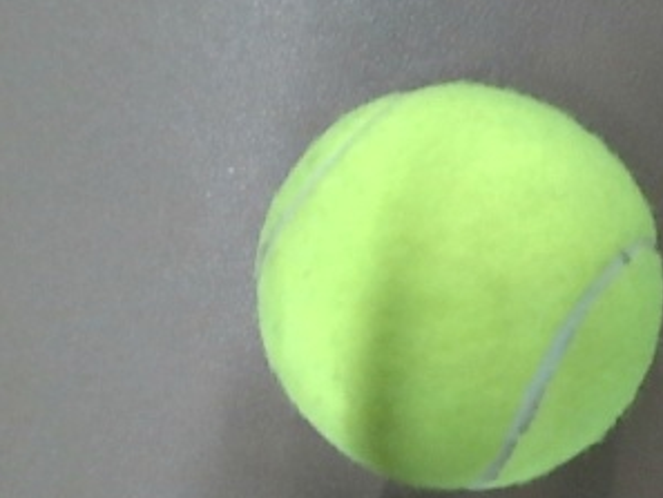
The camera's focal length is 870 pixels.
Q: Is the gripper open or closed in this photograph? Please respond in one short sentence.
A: The gripper is not visible, so its state cannot be determined.
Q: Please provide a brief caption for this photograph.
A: Tennis ball on a grey surface
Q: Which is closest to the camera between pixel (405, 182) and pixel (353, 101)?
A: pixel (405, 182)
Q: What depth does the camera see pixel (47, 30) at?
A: approx. 180 millimetres
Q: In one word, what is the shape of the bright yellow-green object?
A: Spherical
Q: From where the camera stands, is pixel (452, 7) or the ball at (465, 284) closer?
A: the ball at (465, 284)
